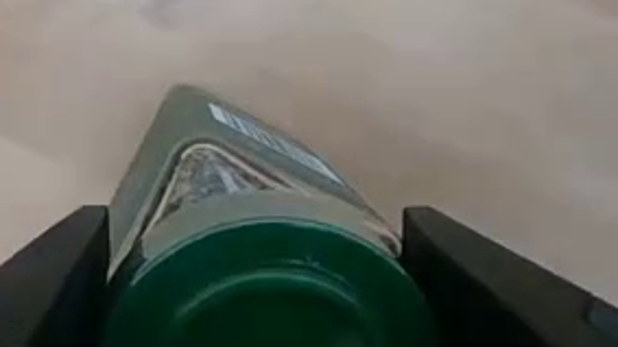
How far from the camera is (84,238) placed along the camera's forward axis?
0.088 meters

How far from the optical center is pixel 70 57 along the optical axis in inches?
7.55

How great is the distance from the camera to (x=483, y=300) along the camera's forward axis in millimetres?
83

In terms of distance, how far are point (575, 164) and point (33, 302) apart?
0.159 metres

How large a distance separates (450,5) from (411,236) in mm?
105

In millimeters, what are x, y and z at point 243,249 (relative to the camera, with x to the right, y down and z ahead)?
(-8, 9, 84)

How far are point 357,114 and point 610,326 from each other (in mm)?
124

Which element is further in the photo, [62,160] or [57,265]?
[62,160]

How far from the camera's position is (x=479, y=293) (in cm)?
8.4

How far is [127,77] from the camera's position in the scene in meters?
0.193

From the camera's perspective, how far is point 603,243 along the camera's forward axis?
7.86 inches

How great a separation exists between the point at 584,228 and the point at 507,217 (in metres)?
0.019

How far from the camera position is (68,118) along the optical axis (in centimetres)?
19.5

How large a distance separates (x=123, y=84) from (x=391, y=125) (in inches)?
2.93

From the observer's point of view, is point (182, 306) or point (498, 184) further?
point (498, 184)

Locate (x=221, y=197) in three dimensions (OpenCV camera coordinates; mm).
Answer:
(-11, 3, 92)

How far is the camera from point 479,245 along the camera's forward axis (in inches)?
3.78

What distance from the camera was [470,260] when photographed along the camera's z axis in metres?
0.090

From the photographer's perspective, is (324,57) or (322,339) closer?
(322,339)

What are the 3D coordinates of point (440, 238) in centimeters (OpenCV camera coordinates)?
(1.7, 0.8, 9.7)
